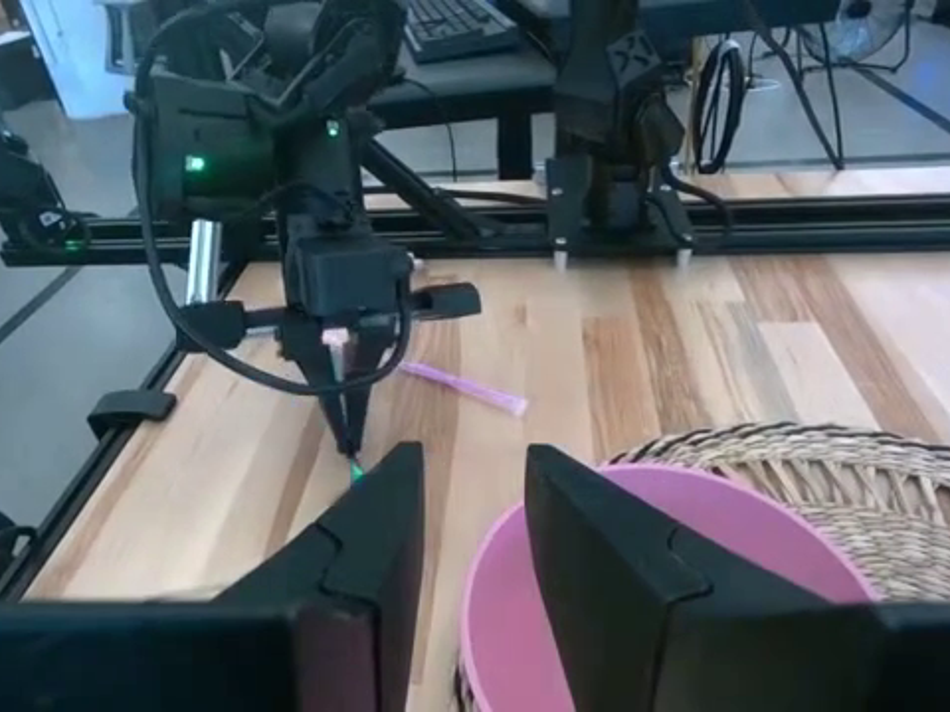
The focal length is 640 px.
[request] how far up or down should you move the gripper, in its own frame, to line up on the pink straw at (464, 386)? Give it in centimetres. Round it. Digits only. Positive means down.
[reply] 13
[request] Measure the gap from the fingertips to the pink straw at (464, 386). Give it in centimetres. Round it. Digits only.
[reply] 36
